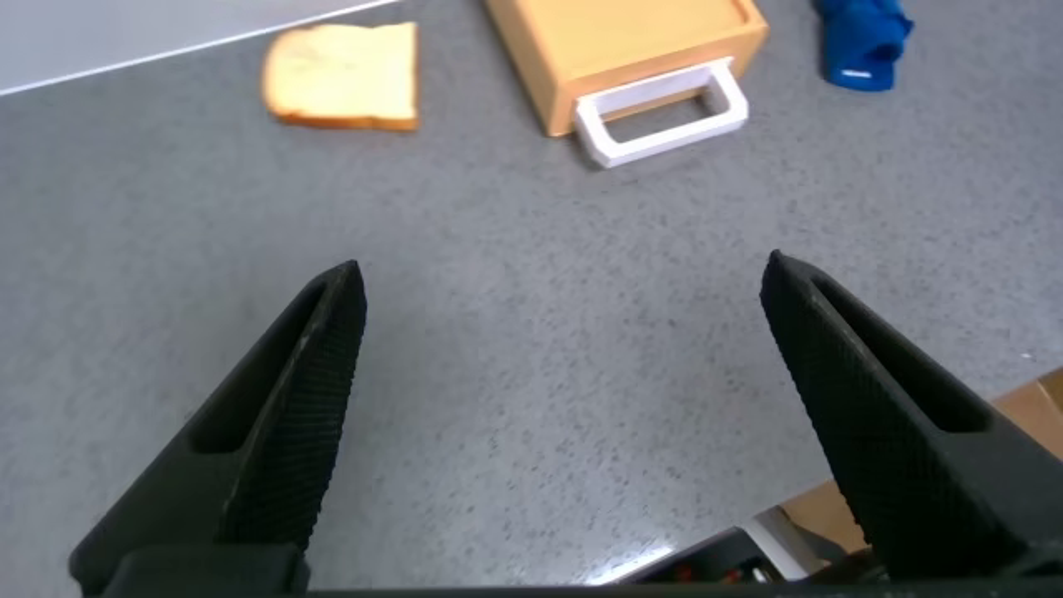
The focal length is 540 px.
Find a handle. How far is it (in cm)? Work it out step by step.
Pixel: (706, 75)
Endpoints: (651, 77), (672, 149)
Apparent size = √((672 − 651)² + (149 − 77)²) = 75 px
True size ≈ 6.5 cm
Depth = focal length × true size / apparent size = 540 × 6.5 / 75 = 46.8 cm
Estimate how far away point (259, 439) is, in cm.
7.3
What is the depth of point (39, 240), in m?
0.43
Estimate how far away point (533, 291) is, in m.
0.44
